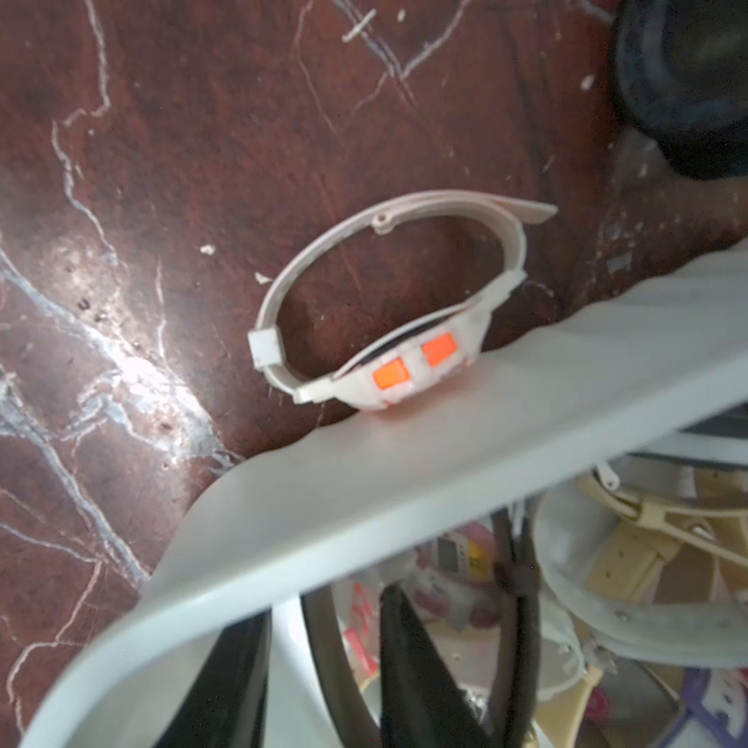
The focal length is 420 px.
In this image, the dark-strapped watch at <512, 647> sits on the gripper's right.
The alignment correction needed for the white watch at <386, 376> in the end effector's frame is 13mm to the right and 47mm up.
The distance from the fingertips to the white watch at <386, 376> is 51mm.
